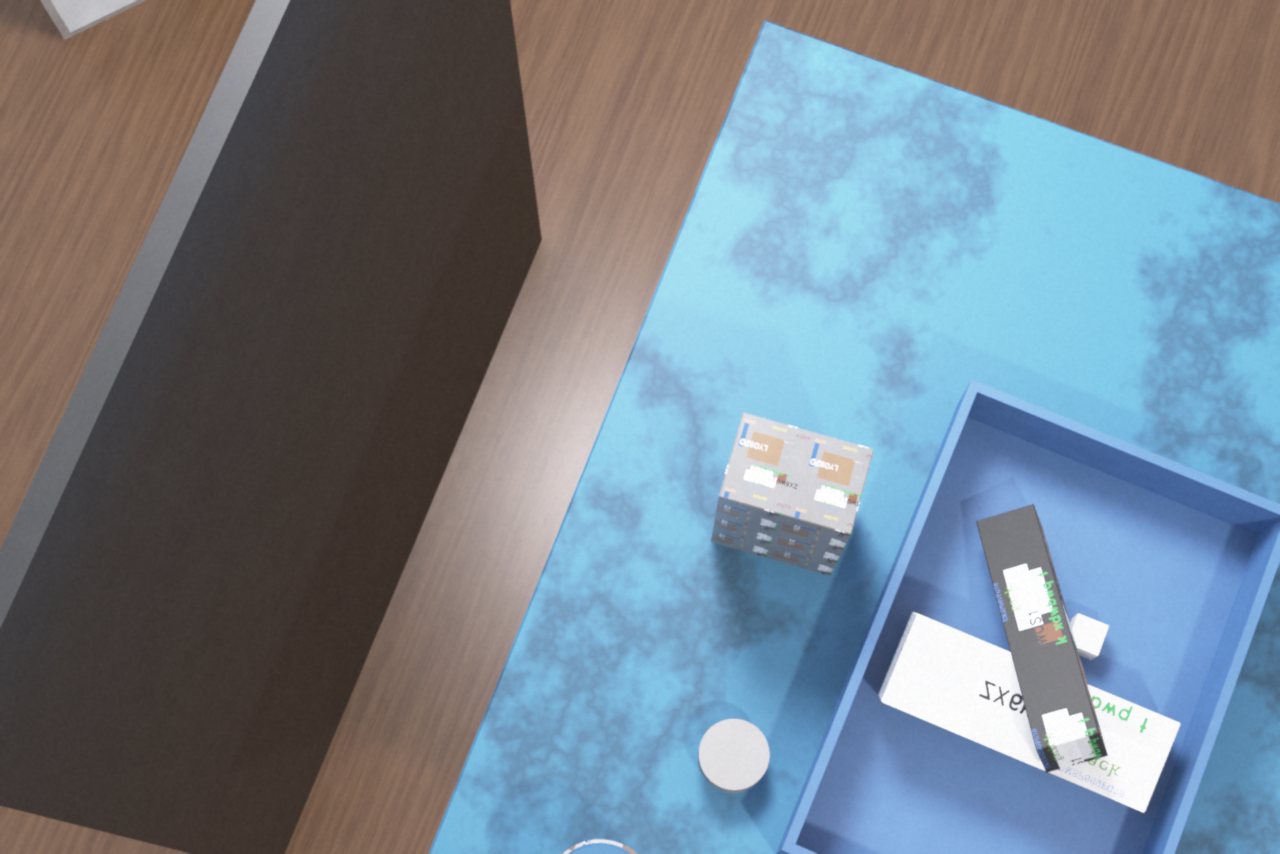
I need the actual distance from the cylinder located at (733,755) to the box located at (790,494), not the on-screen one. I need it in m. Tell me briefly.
Best guess: 0.22 meters.
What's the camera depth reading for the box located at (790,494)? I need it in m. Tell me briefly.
1.52 meters or so.
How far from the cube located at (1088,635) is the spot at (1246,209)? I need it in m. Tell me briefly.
Roughly 0.38 meters in a straight line.
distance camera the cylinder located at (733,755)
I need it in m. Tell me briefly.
Roughly 1.62 meters.
